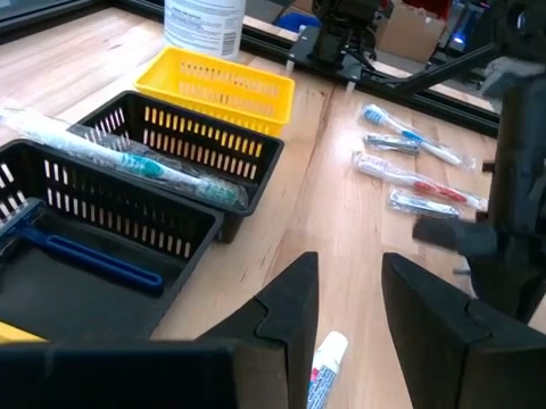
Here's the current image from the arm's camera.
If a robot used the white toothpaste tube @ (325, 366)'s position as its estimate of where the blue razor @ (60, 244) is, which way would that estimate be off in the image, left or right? right
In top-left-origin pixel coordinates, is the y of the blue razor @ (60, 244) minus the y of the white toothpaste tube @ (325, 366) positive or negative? negative
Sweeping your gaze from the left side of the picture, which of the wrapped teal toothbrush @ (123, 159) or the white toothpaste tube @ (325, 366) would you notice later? the white toothpaste tube
